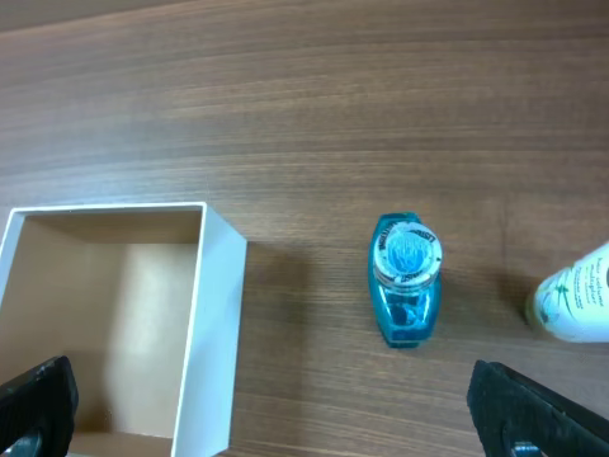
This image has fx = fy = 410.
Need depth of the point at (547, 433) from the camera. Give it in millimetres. 72 mm
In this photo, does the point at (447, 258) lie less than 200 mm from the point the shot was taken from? nope
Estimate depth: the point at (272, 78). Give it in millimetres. 461 mm
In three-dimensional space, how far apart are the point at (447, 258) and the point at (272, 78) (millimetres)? 270 mm
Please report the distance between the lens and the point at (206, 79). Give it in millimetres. 478 mm
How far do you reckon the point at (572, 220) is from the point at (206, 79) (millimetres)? 400 mm
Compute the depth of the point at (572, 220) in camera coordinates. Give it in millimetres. 355 mm
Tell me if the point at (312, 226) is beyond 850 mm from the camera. nope
